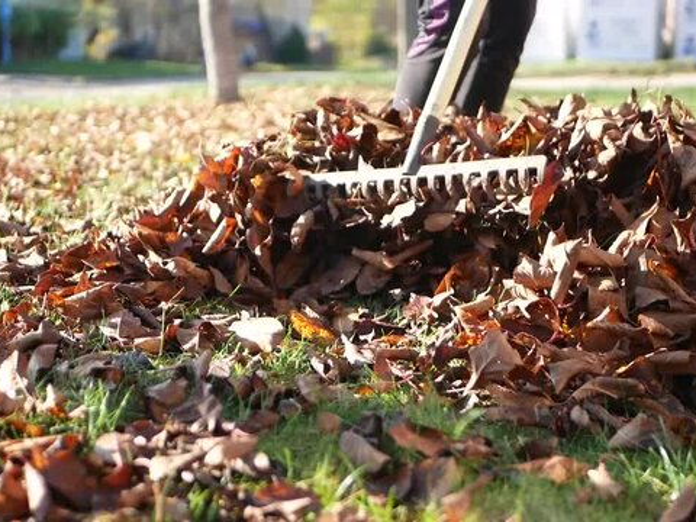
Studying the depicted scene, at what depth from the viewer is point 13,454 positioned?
2.22 metres

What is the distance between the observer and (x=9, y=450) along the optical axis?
2247 millimetres

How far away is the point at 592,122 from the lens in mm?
3623

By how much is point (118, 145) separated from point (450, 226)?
174 inches

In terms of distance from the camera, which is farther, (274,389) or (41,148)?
(41,148)

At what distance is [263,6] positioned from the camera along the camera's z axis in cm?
3472

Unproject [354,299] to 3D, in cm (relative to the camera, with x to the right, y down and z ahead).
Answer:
(2, 11, 375)

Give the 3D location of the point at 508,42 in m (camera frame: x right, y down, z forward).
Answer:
(0.59, -0.81, 4.77)

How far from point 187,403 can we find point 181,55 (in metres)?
28.6

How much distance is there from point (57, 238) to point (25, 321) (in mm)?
1365

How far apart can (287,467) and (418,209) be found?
59.1 inches

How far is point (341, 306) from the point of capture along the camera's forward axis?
11.8ft

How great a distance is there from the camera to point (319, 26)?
113 feet

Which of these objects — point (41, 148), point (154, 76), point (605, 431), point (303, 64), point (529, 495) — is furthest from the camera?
point (303, 64)

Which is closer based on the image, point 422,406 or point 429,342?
point 422,406

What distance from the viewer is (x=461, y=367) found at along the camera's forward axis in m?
2.96

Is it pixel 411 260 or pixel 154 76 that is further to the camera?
pixel 154 76

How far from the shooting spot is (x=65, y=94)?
14062 millimetres

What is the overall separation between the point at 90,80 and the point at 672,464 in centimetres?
1834

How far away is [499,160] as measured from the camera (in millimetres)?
3609

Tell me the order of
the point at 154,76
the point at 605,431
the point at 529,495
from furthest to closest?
1. the point at 154,76
2. the point at 605,431
3. the point at 529,495

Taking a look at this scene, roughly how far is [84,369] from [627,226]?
1.48m

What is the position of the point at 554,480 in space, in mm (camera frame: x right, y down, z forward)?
(363, 386, 2268)
